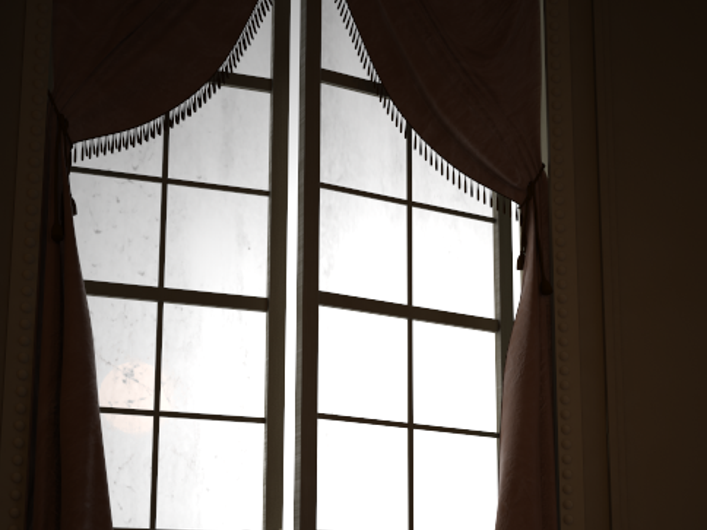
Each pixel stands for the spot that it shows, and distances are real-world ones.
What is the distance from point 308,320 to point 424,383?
37cm

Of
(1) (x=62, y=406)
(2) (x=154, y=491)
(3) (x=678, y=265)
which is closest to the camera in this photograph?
(1) (x=62, y=406)

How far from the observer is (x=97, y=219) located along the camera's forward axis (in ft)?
11.0

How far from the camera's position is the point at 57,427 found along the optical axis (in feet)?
9.41

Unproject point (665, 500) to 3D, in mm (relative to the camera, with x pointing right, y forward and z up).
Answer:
(797, 3241, -597)

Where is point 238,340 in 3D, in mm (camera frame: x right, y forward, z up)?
(-298, 3381, -198)

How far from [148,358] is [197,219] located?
402mm

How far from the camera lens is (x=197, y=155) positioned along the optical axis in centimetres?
351

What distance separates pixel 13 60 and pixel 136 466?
100 centimetres

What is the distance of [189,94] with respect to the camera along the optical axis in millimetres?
3332

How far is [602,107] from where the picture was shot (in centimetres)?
356

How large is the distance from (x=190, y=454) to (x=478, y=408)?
31.4 inches

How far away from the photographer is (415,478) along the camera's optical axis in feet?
11.0

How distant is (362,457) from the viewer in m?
3.30

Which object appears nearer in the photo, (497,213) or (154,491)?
(154,491)

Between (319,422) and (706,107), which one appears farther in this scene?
(706,107)

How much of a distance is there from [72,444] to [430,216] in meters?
1.27

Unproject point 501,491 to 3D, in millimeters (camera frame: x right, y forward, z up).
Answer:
(367, 3159, -558)

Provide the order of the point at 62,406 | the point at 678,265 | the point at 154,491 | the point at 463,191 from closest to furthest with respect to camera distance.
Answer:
the point at 62,406
the point at 154,491
the point at 678,265
the point at 463,191

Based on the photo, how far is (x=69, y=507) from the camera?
8.99 ft

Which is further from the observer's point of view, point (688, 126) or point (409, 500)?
point (688, 126)

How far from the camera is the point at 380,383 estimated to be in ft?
11.1

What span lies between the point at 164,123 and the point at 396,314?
77 centimetres
